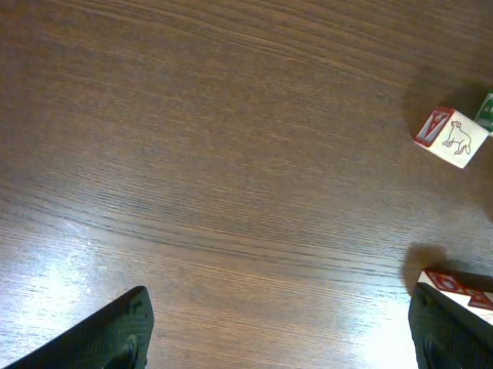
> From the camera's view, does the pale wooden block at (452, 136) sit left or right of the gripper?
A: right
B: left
A
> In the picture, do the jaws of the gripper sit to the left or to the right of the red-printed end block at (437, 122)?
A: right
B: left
B
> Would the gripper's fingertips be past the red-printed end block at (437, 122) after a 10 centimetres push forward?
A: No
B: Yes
A
